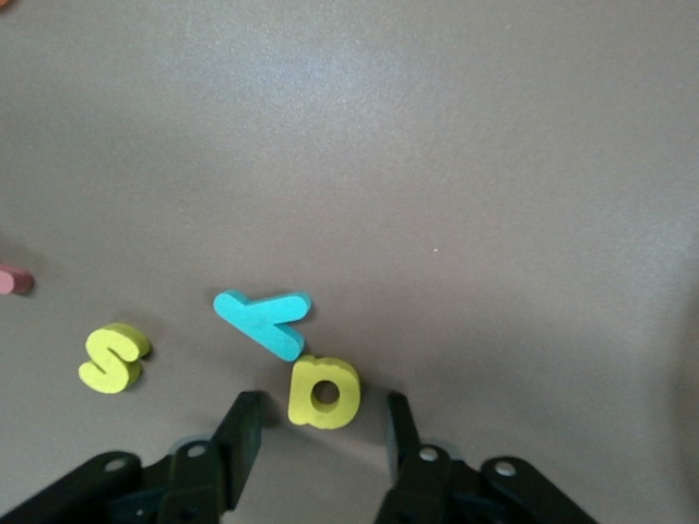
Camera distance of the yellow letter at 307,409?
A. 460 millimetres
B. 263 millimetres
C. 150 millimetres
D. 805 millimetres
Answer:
C.
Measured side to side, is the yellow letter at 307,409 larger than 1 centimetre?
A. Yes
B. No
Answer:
A.
